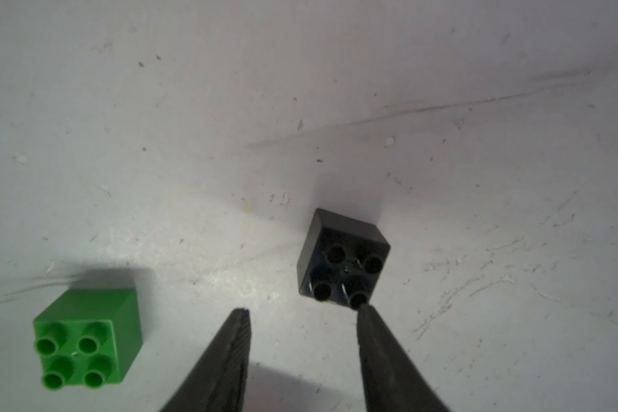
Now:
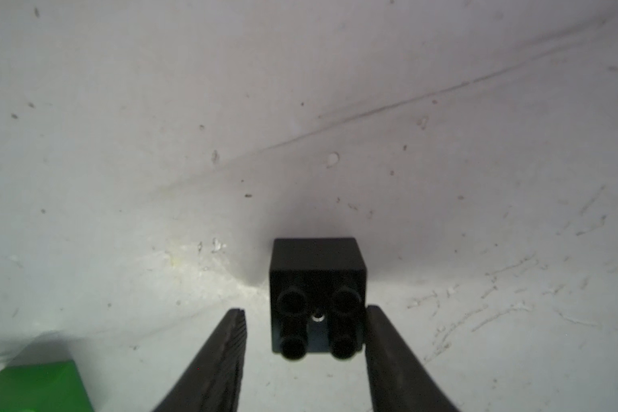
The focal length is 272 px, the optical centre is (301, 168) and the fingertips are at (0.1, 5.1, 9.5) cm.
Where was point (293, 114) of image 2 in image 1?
[367, 101]
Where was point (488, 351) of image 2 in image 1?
[479, 314]
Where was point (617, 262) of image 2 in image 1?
[578, 251]
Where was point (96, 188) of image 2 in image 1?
[196, 136]
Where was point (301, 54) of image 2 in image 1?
[381, 57]
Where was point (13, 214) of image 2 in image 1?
[117, 148]
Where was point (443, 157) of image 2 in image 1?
[470, 152]
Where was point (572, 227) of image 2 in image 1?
[551, 220]
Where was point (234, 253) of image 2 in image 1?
[297, 207]
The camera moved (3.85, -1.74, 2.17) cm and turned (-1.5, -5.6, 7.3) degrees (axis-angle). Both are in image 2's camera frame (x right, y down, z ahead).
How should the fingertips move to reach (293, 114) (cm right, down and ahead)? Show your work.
Same point in image 1: (367, 101)
Lens distortion: small
With the camera's turn undone = (367, 101) rotated by (1.5, 5.6, -7.3) degrees = (386, 82)
Parallax in x = 386 - 293 = 93 px
Pixels from centre = 386 - 301 = 85 px
Depth = (focal length × move right - pixels from centre × move ahead) / parallax = (272 × 3.85 - 85 × 2.17) / 93 = (1047.2 - 184.45) / 93 = 862.75 / 93 = 9.3 cm
Right of the camera ≈ -0.3 cm
Down from the camera ≈ -1.7 cm
From the fingertips = (right, down, depth) - fingertips = (-0.3, -1.7, 9.3) - (0.1, 5.1, 9.5) = (-0.4, -6.8, -0.2) cm
If I closed now, would that point be between the fingertips? no
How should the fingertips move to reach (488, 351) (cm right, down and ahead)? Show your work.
Same point in image 1: (479, 314)
Lens distortion: small
With the camera's turn undone = (479, 314) rotated by (1.5, 5.6, -7.3) degrees = (535, 289)
Parallax in y = 289 - 351 = -62 px
Pixels from centre = 289 - 168 = 121 px
Depth = (focal length × move down - pixels from centre × move ahead) / parallax = (272 × (-1.74) - 121 × 2.17) / (-62) = (-473.28 - 262.57) / (-62) = -735.85 / (-62) = 11.9 cm
Right of the camera ≈ 8.2 cm
Down from the camera ≈ 7.5 cm
From the fingertips = (right, down, depth) - fingertips = (8.2, 7.5, 11.9) - (0.1, 5.1, 9.5) = (8.1, 2.4, 2.4) cm
If I closed now, would that point be between the fingertips? no
